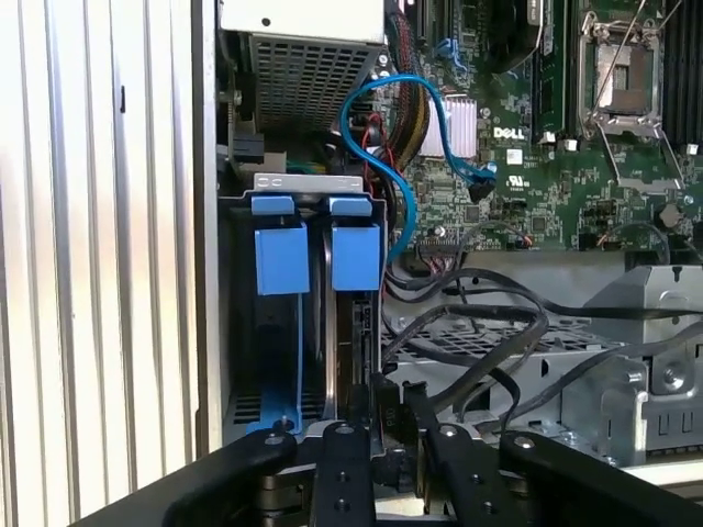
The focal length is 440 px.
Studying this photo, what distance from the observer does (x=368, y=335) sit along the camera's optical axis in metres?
0.189

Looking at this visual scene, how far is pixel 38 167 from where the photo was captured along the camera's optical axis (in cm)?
29.1

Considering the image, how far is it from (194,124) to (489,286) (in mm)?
268

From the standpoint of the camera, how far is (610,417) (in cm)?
22.6

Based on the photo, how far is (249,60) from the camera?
0.600ft

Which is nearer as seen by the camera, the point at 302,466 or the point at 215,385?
the point at 302,466

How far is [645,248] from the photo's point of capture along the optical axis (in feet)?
1.209

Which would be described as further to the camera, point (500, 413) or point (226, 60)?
point (500, 413)

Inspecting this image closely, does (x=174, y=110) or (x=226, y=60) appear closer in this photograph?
(x=226, y=60)

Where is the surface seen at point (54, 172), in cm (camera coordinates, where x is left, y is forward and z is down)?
(20.2, 29.3, -6.6)

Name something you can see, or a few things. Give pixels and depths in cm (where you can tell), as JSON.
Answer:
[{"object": "disk wire", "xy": [484, 358]}, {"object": "motherboard", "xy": [550, 175], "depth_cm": 34.8}, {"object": "blue data cable", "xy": [409, 198]}]

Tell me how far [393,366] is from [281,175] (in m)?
0.129

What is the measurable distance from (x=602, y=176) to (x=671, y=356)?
0.507ft

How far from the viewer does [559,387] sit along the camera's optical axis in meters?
0.251

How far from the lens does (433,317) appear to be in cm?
32.1

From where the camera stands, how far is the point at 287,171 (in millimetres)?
233

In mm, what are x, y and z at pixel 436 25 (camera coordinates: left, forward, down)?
(-64, 319, -180)

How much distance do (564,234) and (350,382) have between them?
253 mm
